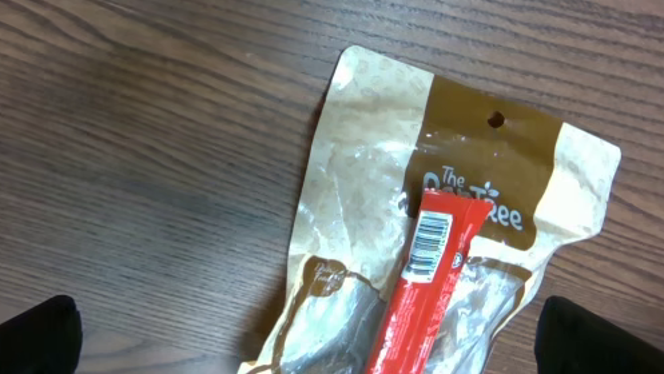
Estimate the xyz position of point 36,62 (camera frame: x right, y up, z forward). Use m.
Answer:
(-0.128, 0.054, 0.176)

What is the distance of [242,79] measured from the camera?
0.627ft

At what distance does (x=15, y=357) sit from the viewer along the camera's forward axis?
0.238 ft

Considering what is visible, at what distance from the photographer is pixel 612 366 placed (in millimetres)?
70

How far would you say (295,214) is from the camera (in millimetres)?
217

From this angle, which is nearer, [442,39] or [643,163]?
[442,39]

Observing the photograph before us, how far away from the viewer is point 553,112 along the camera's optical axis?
0.715 feet

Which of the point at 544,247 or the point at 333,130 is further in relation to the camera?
the point at 544,247

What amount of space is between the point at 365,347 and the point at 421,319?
38mm

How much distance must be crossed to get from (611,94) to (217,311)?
22.9cm

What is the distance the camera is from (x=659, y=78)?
219mm

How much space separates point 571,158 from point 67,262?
0.256 m

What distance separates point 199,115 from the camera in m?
0.194

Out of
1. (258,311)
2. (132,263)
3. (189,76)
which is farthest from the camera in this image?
(258,311)

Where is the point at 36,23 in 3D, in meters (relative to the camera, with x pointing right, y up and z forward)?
(-0.125, 0.069, 0.171)

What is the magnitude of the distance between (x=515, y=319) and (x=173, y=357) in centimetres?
19.5

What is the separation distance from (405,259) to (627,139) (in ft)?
0.434

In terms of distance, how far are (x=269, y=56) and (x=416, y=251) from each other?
0.108 metres

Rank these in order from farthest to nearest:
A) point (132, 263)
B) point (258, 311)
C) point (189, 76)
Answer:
point (258, 311) > point (132, 263) > point (189, 76)

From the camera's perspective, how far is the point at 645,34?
0.209 m

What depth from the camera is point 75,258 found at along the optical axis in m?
0.212

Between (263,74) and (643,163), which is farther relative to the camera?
(643,163)

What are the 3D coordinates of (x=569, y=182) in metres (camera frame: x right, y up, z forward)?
(0.115, 0.003, 0.219)
